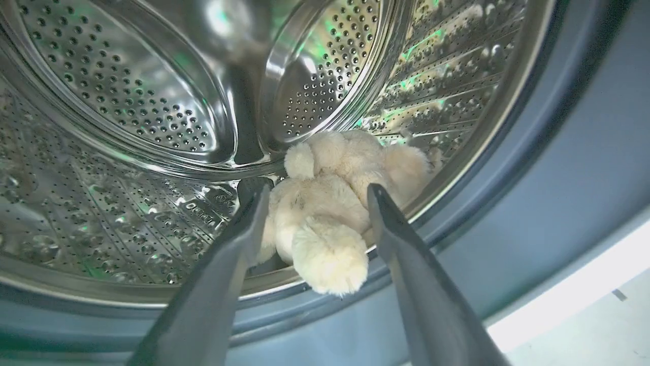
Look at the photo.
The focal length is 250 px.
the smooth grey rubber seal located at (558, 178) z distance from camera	6 in
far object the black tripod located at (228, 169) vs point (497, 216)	no black tripod visible
